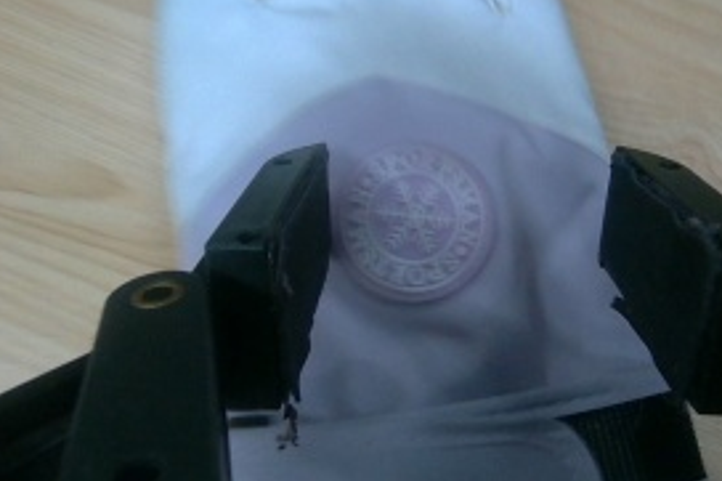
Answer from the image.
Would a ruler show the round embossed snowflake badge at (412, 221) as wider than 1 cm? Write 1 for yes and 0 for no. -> 1
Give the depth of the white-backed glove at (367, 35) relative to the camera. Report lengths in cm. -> 12.9 cm
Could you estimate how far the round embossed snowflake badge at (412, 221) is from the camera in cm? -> 9.3 cm
